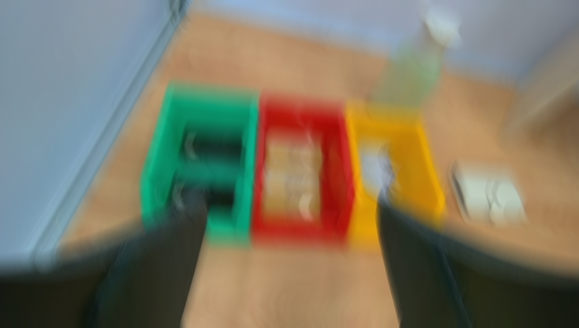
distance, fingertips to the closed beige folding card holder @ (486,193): 17.2 in
